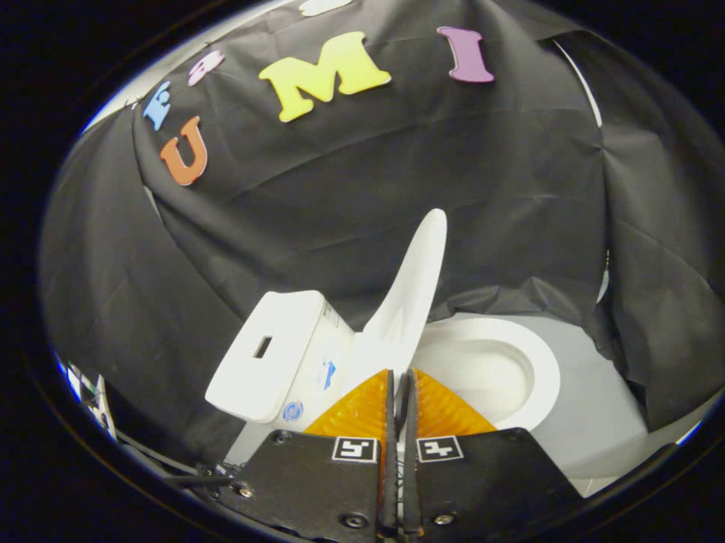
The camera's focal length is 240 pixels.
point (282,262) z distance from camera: 1200 millimetres.
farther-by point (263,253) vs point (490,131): 573 millimetres.
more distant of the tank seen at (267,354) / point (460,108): Point (460,108).
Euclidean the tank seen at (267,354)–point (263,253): 853 millimetres.
